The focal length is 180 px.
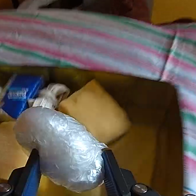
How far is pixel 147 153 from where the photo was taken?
0.200 meters

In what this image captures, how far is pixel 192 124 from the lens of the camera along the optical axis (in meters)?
0.226

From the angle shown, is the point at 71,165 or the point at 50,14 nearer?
the point at 71,165

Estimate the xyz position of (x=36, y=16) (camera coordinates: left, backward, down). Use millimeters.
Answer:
(147, -398, -209)

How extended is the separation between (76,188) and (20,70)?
0.194 metres

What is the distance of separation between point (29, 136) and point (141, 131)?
5.90 inches

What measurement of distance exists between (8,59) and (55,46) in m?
0.096

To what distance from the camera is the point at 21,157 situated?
16.6cm

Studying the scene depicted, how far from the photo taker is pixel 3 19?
1.366 feet

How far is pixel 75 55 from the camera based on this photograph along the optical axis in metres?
0.308

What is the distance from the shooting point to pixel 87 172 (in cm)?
10.4

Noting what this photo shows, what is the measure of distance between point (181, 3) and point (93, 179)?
83.5 centimetres

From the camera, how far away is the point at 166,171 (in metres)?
0.176

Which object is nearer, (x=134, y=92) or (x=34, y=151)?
(x=34, y=151)

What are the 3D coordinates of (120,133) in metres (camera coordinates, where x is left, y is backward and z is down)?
(-0.028, -0.208, 0.041)

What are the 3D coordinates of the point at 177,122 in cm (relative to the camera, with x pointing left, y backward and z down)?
(-9.0, -18.5, 2.6)

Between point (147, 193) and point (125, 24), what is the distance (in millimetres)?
356

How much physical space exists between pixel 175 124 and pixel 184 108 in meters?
0.068

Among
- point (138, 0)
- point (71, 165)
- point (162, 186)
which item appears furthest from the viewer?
point (138, 0)

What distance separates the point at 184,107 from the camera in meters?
0.244

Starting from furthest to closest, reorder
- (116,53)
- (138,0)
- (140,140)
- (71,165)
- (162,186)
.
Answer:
(138,0)
(116,53)
(140,140)
(162,186)
(71,165)

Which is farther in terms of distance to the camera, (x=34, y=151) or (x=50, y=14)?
(x=50, y=14)

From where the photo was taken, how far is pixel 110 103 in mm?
216
